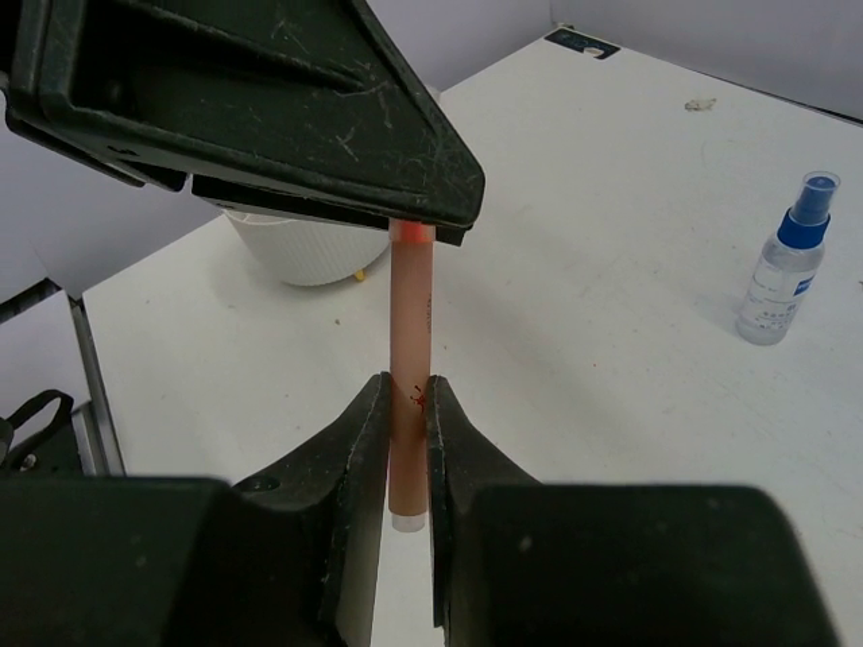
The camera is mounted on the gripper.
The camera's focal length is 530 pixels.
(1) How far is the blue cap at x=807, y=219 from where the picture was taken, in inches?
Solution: 11.5 inches
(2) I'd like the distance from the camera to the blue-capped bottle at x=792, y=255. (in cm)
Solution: 30.8 centimeters
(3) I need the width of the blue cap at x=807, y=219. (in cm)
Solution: 1.9 centimeters
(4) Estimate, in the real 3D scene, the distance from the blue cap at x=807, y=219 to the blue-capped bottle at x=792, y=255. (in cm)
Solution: 2.5 centimeters
